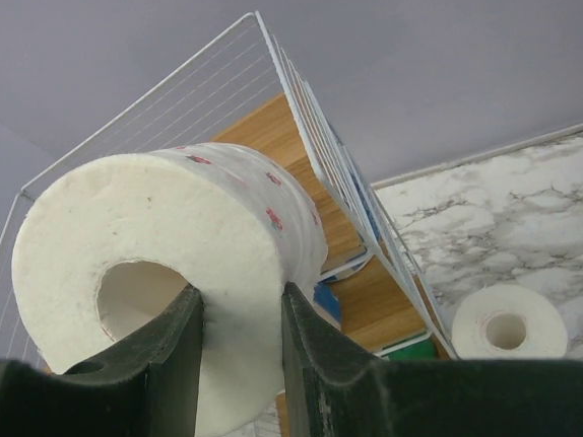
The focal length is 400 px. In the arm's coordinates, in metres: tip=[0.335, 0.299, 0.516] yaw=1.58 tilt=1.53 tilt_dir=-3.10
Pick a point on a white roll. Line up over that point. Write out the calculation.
White roll: at (505, 319)
Spot straight below the gripper: (244, 293)
Error right in the picture ≈ 0.077 m
Error up in the picture ≈ 0.118 m (measured in the arm's xy plane; from this camera angle, the point appears below the landing spot)
Picture right, in the arm's axes = (cos(yaw), sin(yaw)) = (cos(1.58), sin(1.58)) = (-0.009, 1.000)
Picture up, in the arm's axes = (-sin(yaw), cos(yaw)) = (-1.000, -0.009)
Move = error right × picture right + error up × picture up = 0.077 × (-0.009, 1.000) + 0.118 × (-1.000, -0.009) = (-0.119, 0.076) m
Goal = tip + move = (0.335, 0.299) + (-0.119, 0.076) = (0.216, 0.375) m
Distance to move = √((-0.119)² + 0.076²) = 0.141 m
Already lined up (within 0.02 m)? 0.141 ≥ 0.02, so no
